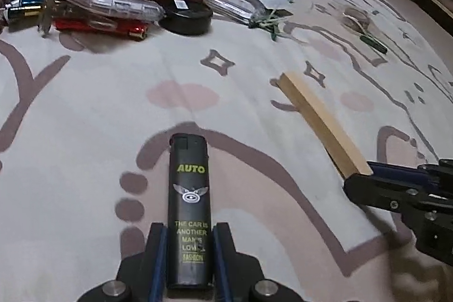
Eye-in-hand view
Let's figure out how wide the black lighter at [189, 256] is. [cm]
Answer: Approximately 1.8 cm.
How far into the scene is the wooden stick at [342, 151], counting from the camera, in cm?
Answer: Approximately 17.4 cm.
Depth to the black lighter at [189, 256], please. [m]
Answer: Approximately 0.113 m.
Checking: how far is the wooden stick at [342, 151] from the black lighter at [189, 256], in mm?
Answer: Approximately 126 mm.
